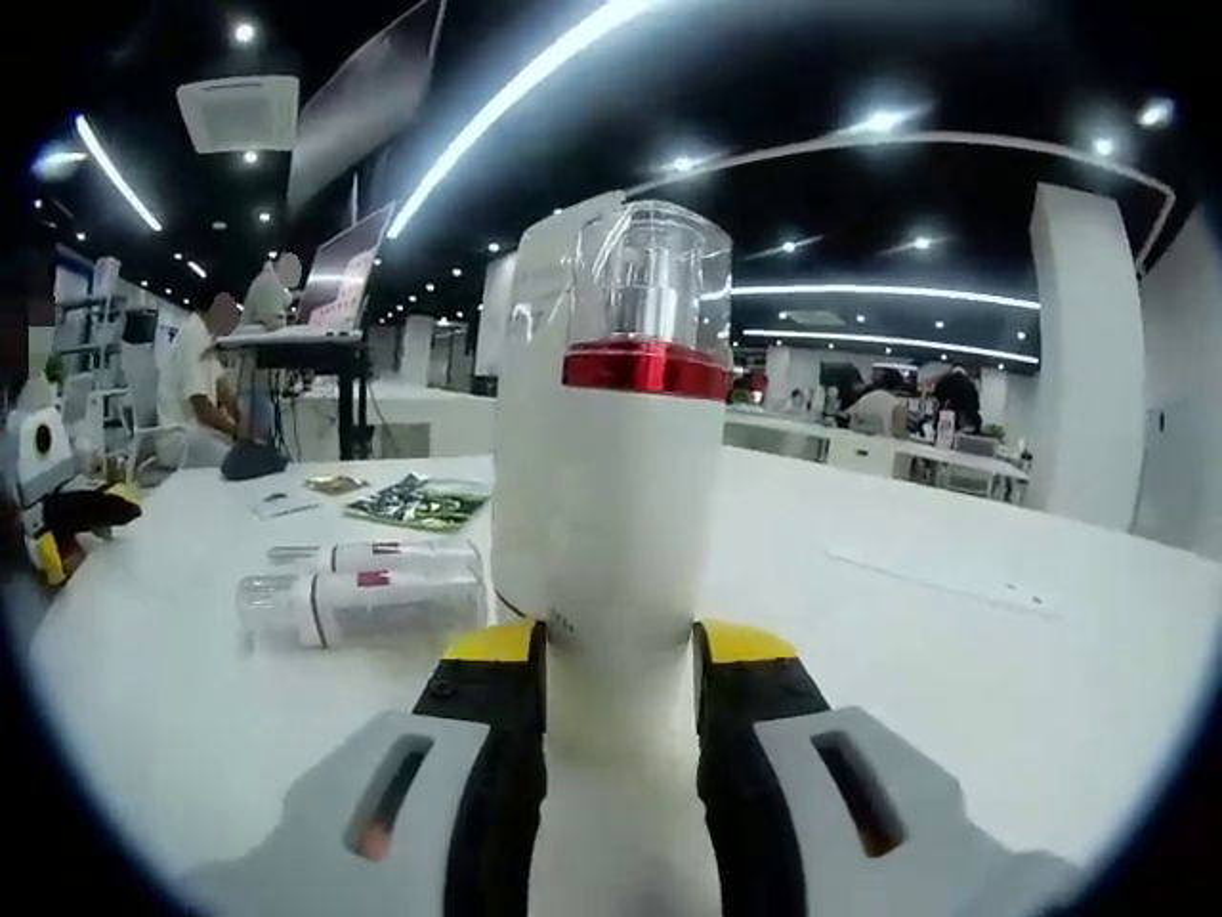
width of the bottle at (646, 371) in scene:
1.6 inches
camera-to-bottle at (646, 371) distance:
3.6 inches
